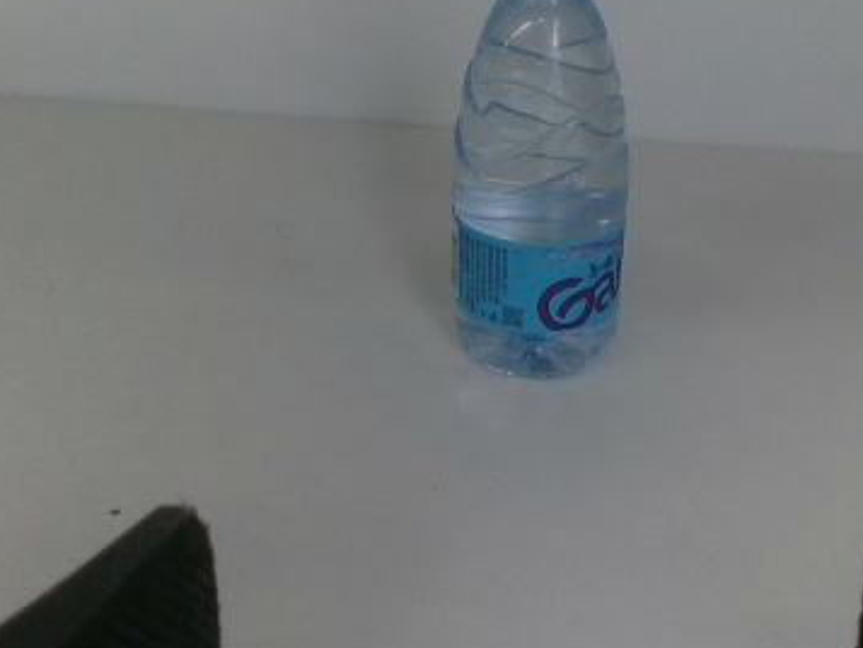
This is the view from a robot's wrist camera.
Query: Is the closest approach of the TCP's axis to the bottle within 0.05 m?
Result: Yes.
